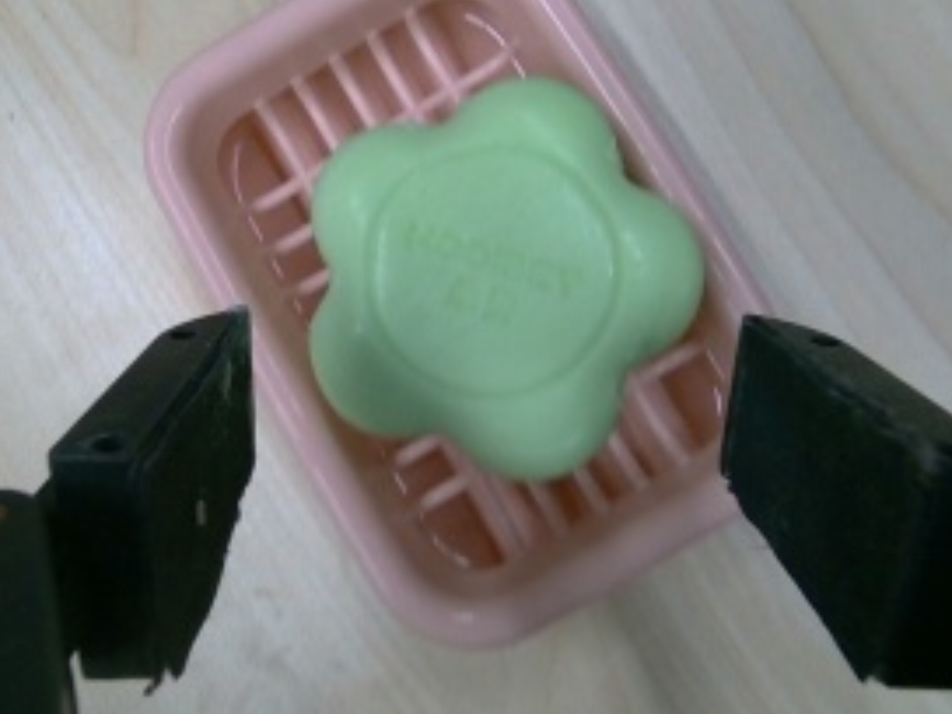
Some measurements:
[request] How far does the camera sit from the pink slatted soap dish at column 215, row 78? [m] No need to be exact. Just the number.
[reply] 0.14
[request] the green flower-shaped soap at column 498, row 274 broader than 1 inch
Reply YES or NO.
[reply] YES
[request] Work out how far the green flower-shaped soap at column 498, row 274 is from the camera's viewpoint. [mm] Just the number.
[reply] 115
